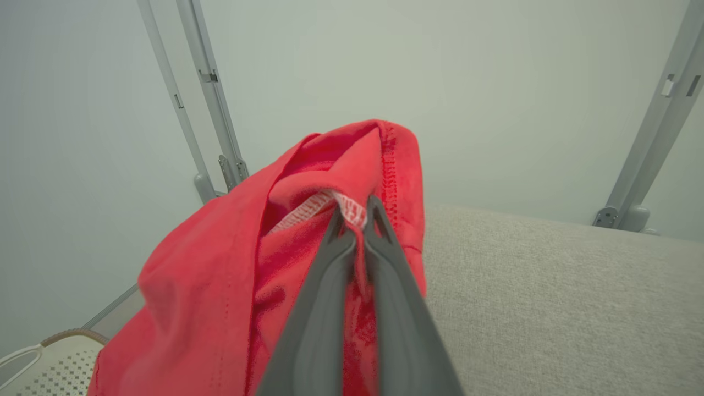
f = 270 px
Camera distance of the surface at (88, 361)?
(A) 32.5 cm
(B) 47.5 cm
(B)

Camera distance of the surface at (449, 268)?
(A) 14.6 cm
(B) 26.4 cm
(B)

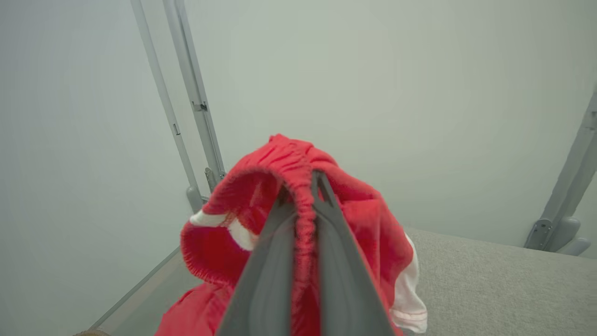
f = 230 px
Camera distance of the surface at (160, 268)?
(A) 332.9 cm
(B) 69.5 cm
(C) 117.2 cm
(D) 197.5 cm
(B)

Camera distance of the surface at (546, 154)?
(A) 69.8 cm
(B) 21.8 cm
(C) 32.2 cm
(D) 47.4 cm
(D)

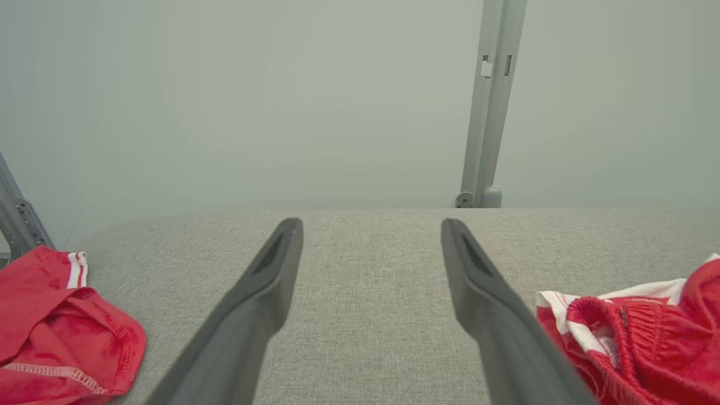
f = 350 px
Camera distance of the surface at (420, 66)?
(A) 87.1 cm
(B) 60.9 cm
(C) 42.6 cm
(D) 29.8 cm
(B)

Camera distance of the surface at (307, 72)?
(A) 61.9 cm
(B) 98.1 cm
(A)

